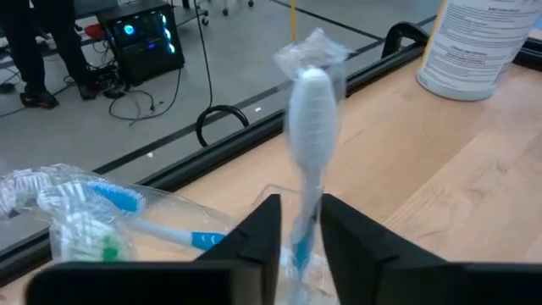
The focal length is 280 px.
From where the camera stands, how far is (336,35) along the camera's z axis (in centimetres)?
256.4

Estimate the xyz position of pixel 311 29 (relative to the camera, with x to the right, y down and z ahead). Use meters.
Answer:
(0.372, -1.234, 2.681)

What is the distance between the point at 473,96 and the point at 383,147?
0.168 metres

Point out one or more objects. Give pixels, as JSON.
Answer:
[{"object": "wrapped toothbrush", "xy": [309, 110]}]

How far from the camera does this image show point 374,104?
382 mm

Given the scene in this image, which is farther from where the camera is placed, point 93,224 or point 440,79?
point 440,79

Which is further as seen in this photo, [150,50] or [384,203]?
[150,50]

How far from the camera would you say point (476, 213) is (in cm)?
25.5

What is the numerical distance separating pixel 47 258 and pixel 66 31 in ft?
6.698

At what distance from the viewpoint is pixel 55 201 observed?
3.07 inches

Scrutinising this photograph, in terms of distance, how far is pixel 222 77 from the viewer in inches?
82.50

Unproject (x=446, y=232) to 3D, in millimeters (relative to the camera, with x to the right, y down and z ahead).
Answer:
(155, 69, 243)

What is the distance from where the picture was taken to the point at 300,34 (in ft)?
8.556

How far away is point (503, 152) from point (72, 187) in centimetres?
39.4

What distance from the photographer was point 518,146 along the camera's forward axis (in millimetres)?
315

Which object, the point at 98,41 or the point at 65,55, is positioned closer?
the point at 65,55

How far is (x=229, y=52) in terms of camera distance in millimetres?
2395

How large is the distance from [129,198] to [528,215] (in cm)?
32.9
